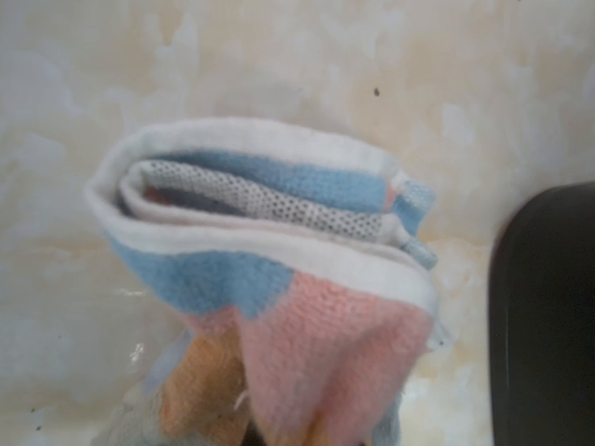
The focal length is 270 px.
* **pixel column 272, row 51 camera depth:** 4.4 in.
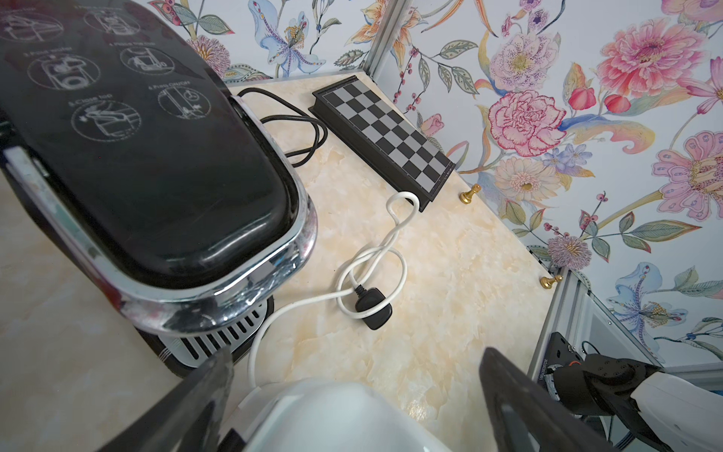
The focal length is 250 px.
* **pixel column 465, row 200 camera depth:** 23.3 in.
